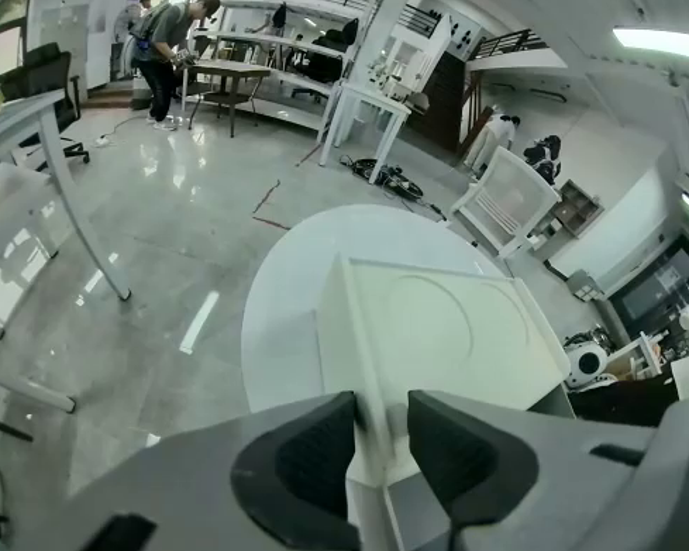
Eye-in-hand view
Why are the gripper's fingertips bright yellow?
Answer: They aren't yellow; they're black.
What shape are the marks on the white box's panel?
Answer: Circular curves
How far does the camera sit from the spot at (188, 379), in metres? Answer in JSON.
Answer: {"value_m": 0.647}
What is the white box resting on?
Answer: Table
